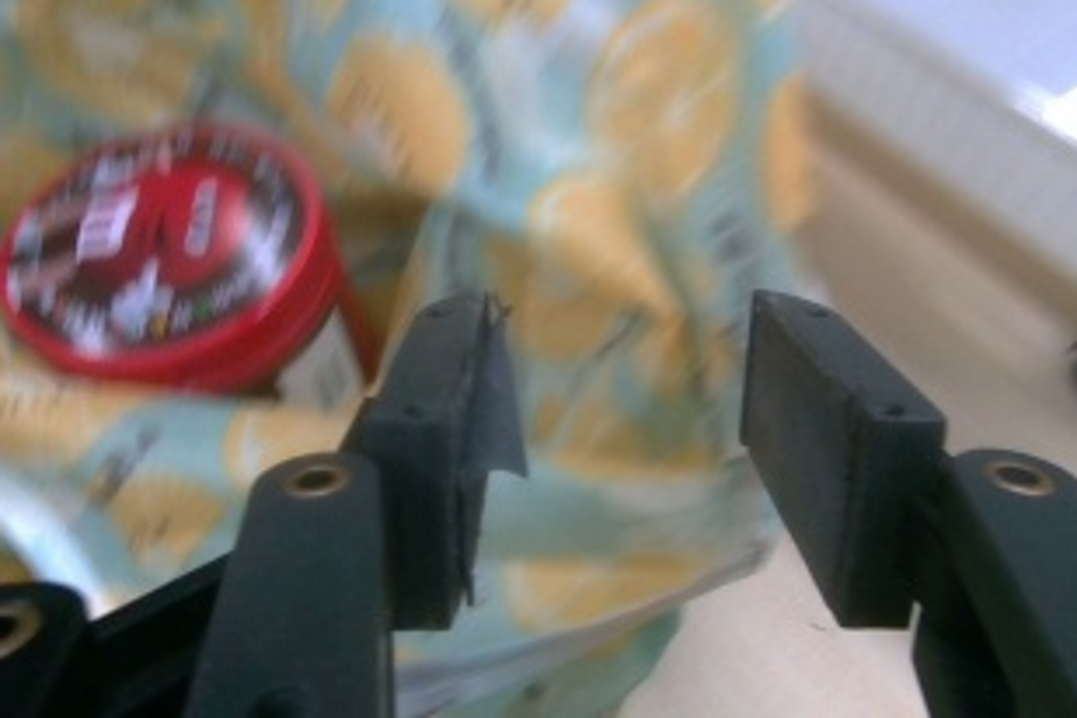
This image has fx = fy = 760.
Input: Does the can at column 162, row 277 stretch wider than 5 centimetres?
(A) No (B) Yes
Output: B
